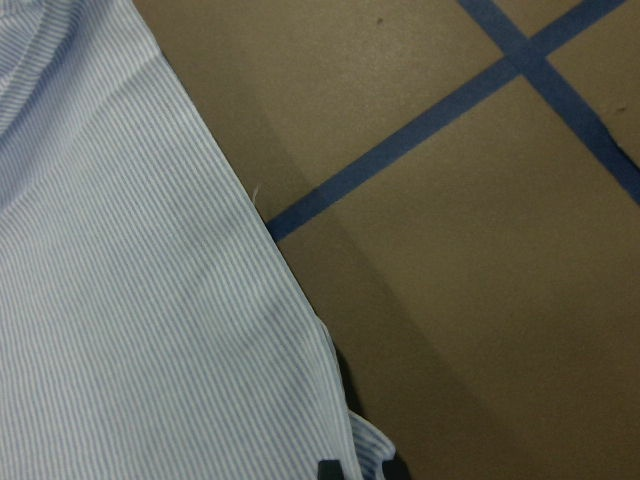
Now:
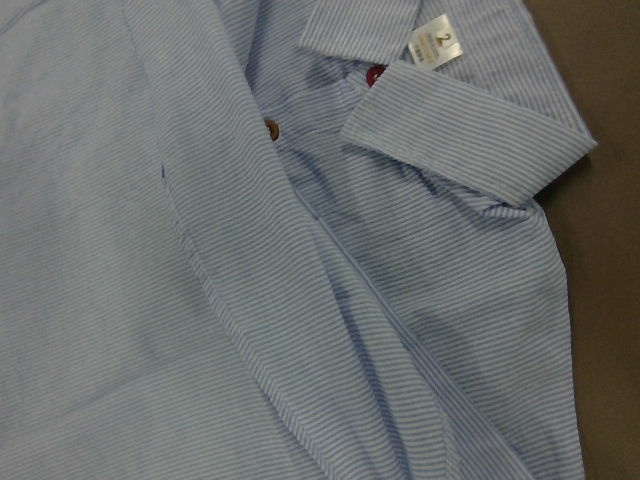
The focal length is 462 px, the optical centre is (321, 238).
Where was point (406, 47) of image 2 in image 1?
out of view
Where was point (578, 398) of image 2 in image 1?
out of view
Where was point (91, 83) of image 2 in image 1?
out of view
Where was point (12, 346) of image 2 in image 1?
out of view
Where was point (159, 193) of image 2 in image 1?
out of view
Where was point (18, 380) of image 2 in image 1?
out of view
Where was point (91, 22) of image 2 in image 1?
out of view
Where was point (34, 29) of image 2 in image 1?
out of view
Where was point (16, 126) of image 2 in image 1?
out of view
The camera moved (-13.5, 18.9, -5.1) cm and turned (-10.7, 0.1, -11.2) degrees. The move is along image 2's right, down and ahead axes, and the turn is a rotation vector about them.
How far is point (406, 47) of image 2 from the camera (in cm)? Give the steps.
Match in image 1: out of view, so can't triangulate
Depth by eye ≈ 23.7 cm
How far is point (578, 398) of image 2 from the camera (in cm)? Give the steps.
Match in image 1: out of view, so can't triangulate
Depth by eye ≈ 21.8 cm
